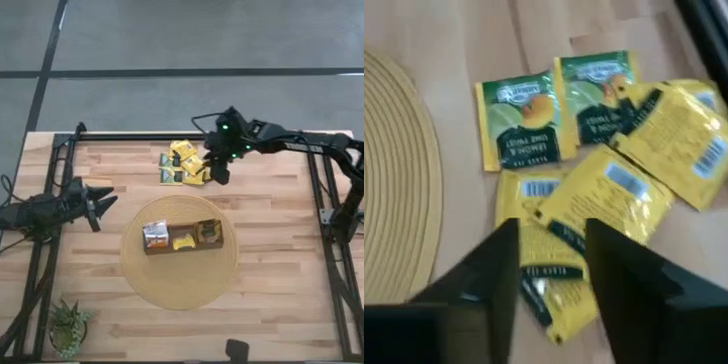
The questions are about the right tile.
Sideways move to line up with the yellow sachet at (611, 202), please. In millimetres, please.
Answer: Right: 43mm.
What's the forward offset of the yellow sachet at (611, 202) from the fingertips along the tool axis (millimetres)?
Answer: 95mm.
